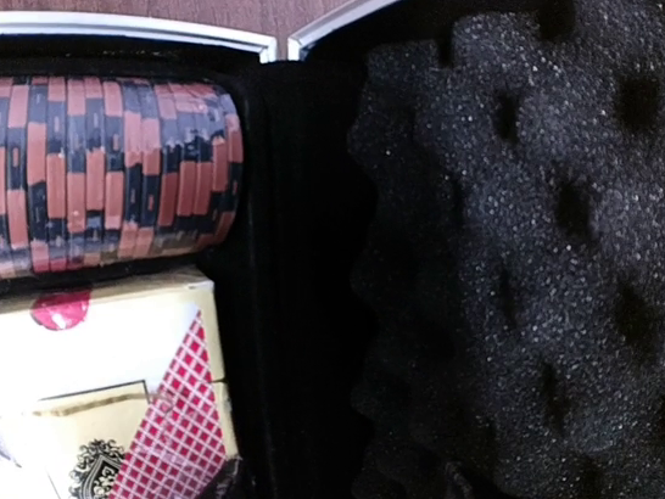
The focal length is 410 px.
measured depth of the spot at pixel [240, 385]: 3.8 in
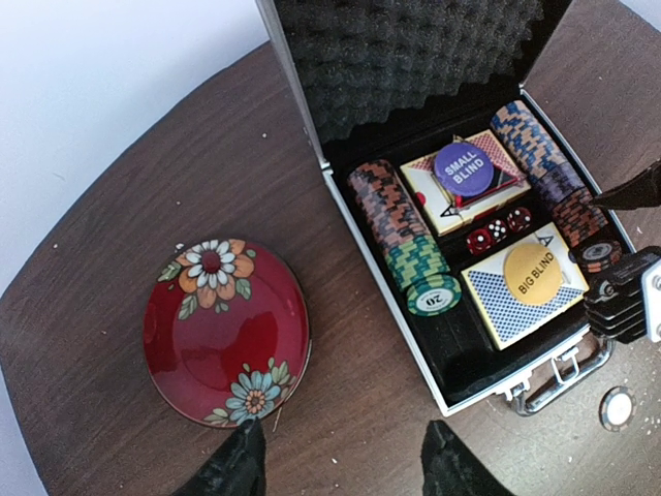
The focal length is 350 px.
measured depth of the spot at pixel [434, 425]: 3.4 in
